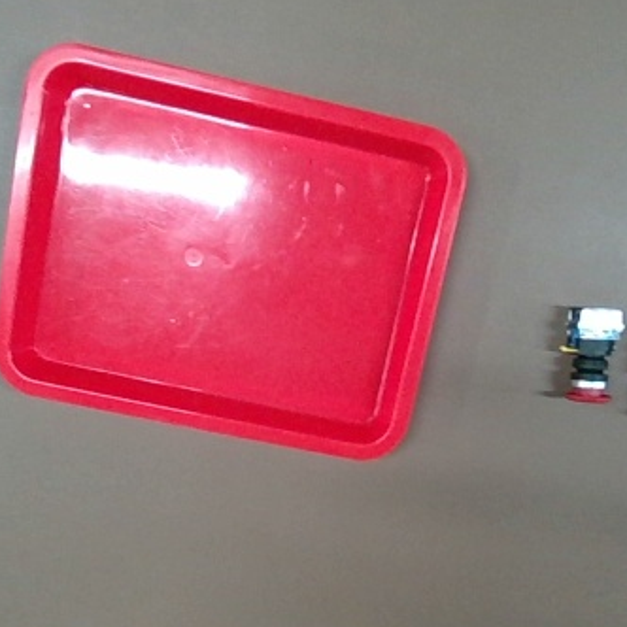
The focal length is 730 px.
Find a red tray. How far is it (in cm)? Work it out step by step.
Location: (229, 246)
Opposite edges: (10, 209), (435, 306)
Apparent size = sqrt((435 - 10)**2 + (306 - 209)**2) = 436 px
Actual size ~ 33.2 cm
Distance = focal length * actual size / apparent size = 730 * 33.2 / 436 = 55.6 cm
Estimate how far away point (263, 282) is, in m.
0.594
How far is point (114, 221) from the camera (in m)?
0.578
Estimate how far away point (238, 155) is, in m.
0.573
